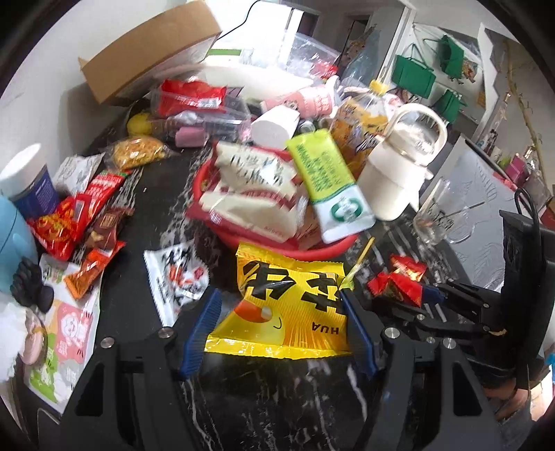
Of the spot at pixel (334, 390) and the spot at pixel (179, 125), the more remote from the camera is the spot at pixel (179, 125).
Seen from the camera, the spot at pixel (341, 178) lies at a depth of 0.200 metres.
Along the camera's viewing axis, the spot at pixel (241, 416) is 0.118 metres out.
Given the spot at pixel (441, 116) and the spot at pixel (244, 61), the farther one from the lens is the spot at pixel (441, 116).
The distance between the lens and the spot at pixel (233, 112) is 0.348 metres.
